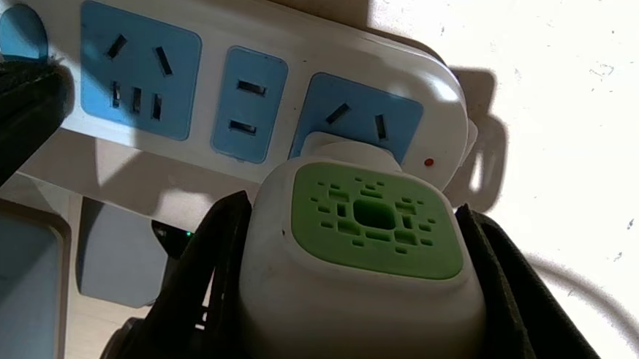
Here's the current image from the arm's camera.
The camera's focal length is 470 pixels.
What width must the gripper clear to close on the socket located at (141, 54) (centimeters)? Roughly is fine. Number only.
4
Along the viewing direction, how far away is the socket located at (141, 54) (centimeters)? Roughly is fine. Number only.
14
